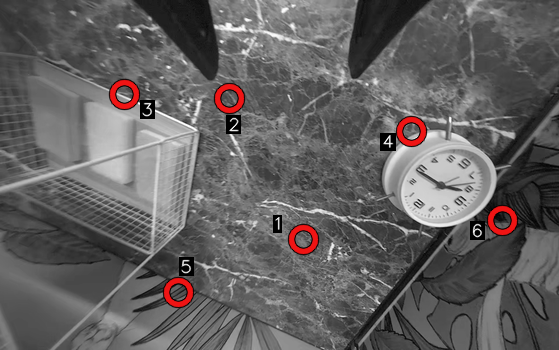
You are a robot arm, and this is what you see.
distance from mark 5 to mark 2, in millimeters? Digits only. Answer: 466
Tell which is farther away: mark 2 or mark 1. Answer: mark 1
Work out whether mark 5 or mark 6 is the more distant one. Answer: mark 5
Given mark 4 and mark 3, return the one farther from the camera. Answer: mark 3
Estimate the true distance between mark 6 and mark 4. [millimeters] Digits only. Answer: 184
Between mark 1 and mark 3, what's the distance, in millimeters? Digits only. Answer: 388
